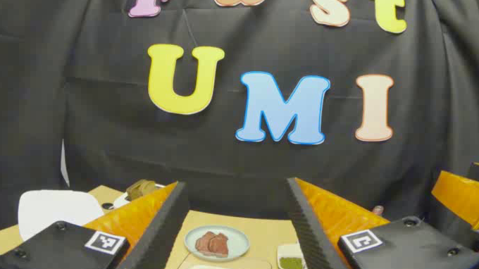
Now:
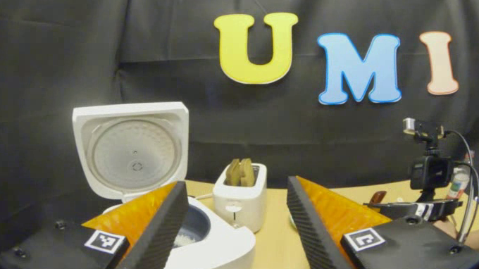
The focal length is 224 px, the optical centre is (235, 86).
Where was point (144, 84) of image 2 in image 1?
[85, 100]
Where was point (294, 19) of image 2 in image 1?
[220, 54]
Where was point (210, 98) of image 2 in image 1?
[140, 121]
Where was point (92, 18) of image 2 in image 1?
[47, 34]
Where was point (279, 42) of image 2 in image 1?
[203, 76]
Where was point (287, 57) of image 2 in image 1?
[208, 91]
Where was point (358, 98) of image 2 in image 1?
[277, 137]
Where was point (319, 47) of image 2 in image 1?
[242, 84]
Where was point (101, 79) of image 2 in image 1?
[48, 92]
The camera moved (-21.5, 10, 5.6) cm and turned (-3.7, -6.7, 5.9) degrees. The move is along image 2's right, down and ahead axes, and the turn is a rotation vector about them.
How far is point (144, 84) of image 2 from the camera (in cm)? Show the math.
Match in image 1: (85, 100)
Lens distortion: too large to triangulate
Depth by eye ≈ 99.2 cm
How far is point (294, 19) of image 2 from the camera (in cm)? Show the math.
Match in image 1: (220, 54)
Lens distortion: too large to triangulate
Depth by eye ≈ 88.2 cm
